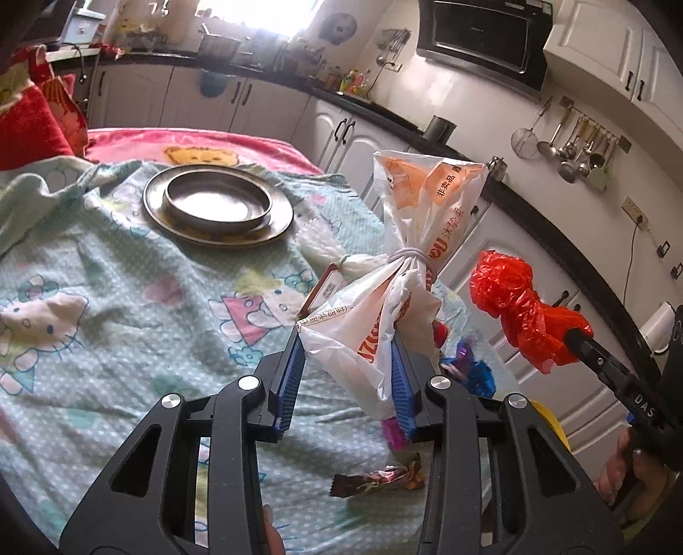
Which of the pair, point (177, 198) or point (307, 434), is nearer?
point (307, 434)

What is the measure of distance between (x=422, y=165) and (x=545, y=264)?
2.324 feet

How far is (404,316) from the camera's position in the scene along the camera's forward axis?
119 millimetres

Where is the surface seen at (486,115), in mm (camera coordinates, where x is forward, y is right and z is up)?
(1099, 804, 865)

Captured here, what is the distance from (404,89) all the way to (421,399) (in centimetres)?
195.2

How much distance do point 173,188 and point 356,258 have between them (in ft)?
0.790

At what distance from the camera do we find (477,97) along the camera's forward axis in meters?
1.111

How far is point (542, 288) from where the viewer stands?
24.04 inches

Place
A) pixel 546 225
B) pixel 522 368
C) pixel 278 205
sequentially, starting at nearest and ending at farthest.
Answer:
pixel 278 205
pixel 522 368
pixel 546 225

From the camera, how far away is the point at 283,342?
208 mm

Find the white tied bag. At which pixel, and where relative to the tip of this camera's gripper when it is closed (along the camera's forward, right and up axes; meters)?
(401,273), offset (-0.002, 0.030, 0.034)

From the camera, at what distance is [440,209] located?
0.138 meters

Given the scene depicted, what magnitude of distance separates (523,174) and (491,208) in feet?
2.042

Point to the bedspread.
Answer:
[107, 320]

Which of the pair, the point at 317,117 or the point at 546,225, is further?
the point at 317,117

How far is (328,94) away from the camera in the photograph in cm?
120.3

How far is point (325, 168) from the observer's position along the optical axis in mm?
1299

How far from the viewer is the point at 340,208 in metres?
0.435

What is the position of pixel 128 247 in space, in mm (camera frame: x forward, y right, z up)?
(179, -191, 22)
